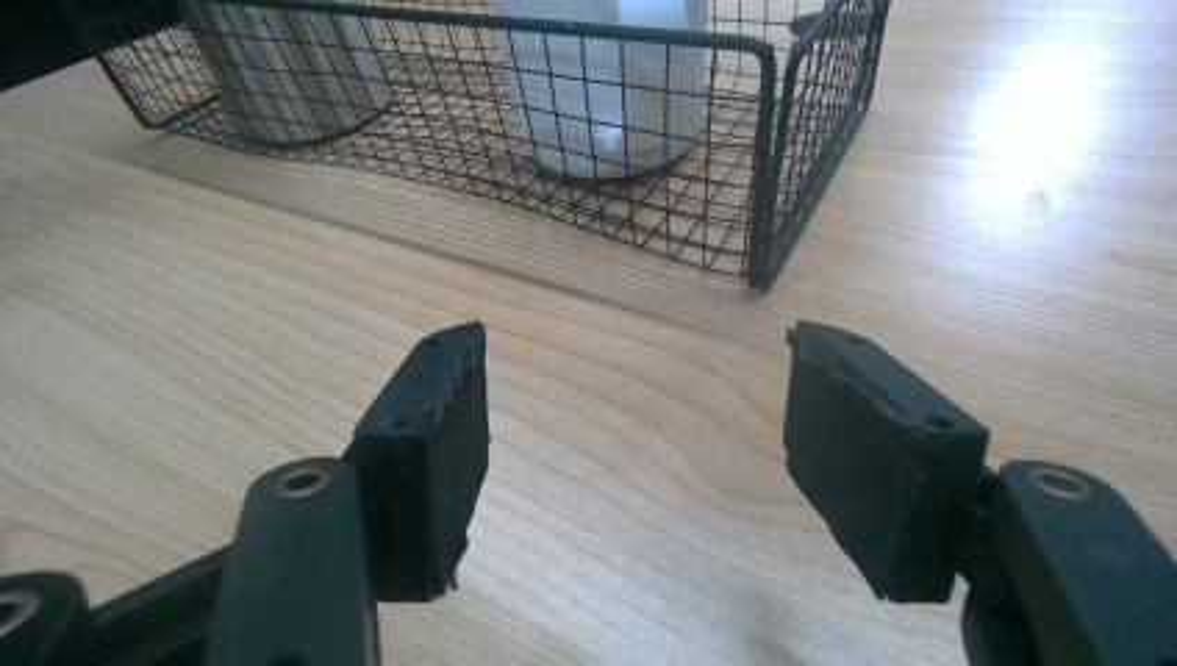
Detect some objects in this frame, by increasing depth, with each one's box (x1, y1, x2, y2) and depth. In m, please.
1. white cup: [494, 0, 708, 178], 0.222 m
2. black wire basket: [58, 0, 888, 289], 0.270 m

